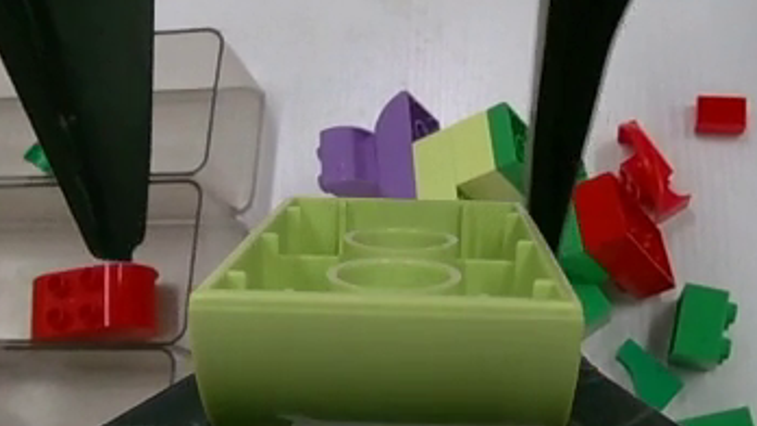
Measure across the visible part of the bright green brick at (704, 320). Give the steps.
Real span ~ 3.5 cm
Edge pixels: (696, 369), (710, 287)
Apparent span = sqrt((710 - 696)**2 + (369 - 287)**2) = 83 px
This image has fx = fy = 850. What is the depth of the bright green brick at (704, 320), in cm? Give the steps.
Distance = focal length * real span / apparent span = 850 * 3.5 / 83 = 35.8 cm
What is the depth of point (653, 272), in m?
0.38
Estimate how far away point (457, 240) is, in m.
0.10
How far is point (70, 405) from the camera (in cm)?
43.1
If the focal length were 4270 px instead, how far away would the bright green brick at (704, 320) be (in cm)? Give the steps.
Distance = focal length * real span / apparent span = 4270 * 3.5 / 83 = 180.1 cm
